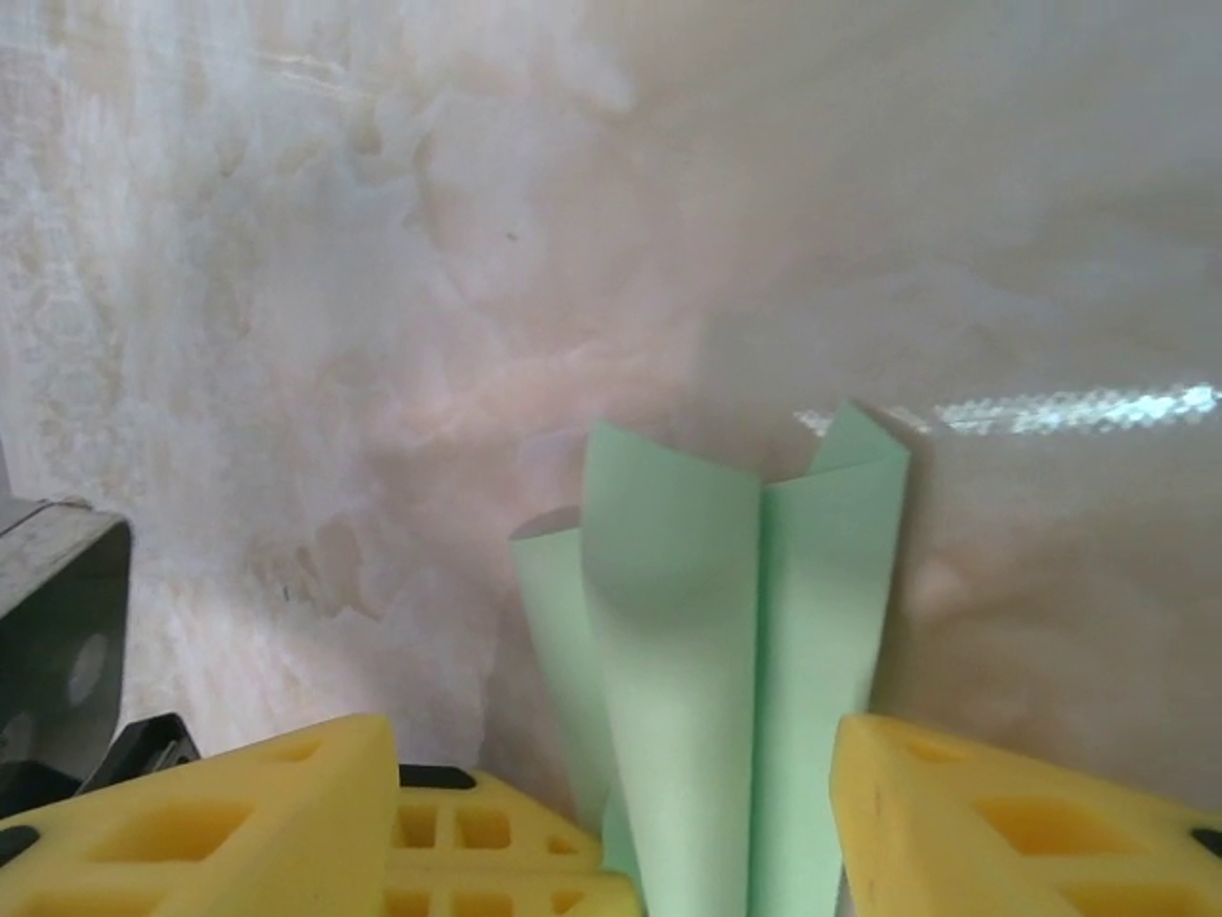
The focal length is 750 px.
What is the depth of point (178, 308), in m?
0.25
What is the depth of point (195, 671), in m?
0.30
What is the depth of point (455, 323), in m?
0.15
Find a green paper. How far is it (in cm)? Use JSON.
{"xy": [829, 520], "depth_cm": 9.7}
